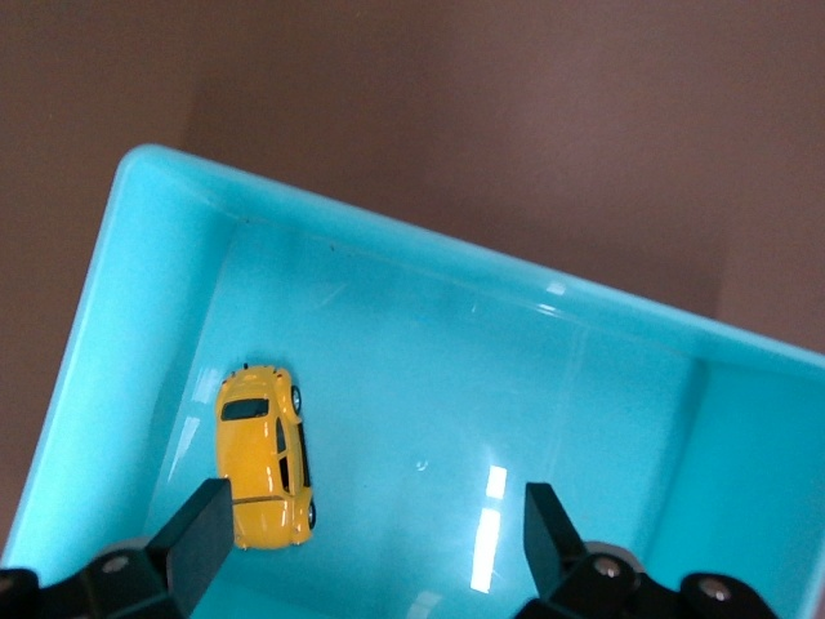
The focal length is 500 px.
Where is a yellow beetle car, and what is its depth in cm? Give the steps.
Position in the image: (259, 441)
Endpoints: (250, 367), (273, 547)
Apparent span = sqrt((273 - 250)^2 + (547 - 367)^2) = 181 px
Physical span ≈ 10.4 cm
Distance from the camera = focal length * physical span / apparent span = 500 * 10.4 / 181 = 28.7 cm
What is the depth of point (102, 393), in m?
0.229
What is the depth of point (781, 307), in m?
0.290
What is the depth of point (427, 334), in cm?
29.9
